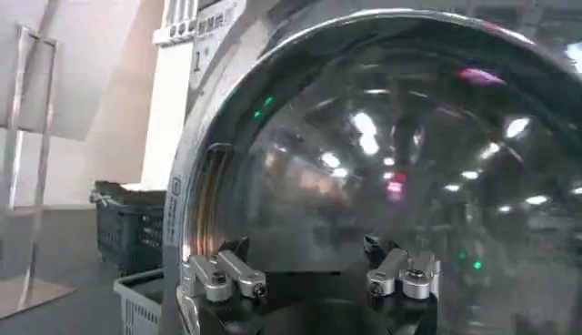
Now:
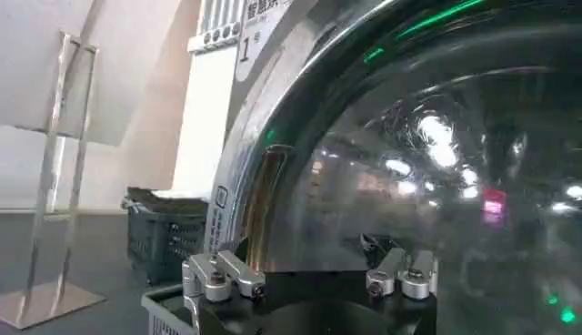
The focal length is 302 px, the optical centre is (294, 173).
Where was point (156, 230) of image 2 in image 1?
[127, 223]
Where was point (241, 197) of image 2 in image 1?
[191, 188]
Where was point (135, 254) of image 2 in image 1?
[106, 247]
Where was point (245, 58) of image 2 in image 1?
[198, 69]
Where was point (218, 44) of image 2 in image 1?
[184, 37]
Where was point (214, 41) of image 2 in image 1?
[179, 34]
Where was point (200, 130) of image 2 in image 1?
[168, 123]
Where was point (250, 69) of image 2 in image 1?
[201, 79]
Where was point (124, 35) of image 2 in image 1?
[85, 29]
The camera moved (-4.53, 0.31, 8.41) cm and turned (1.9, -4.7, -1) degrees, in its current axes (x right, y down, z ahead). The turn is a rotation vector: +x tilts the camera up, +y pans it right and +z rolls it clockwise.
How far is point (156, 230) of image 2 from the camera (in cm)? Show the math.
Match in image 1: (127, 223)
Lens distortion: small
With the camera's turn undone = (127, 223) rotated by (-1.9, 4.7, 1) degrees = (156, 228)
Parallax in y = 228 - 230 = -2 px, too small to triangulate
Depth by eye ~ 151.2 cm
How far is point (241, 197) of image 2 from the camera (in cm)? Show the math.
Match in image 1: (191, 188)
Lens distortion: small
With the camera's turn undone = (191, 188) rotated by (-1.9, 4.7, 1) degrees = (217, 196)
Parallax in x = 217 - 241 = -24 px
Pixels from centre = 217 - 294 = -77 px
Depth = (focal length * move right - pixels from centre * move ahead) / parallax = (302 * (-4.53) - (-77) * 8.41) / (-24) = (-1368.06 - (-647.57)) / (-24) = -720.49 / (-24) = 30.0 cm
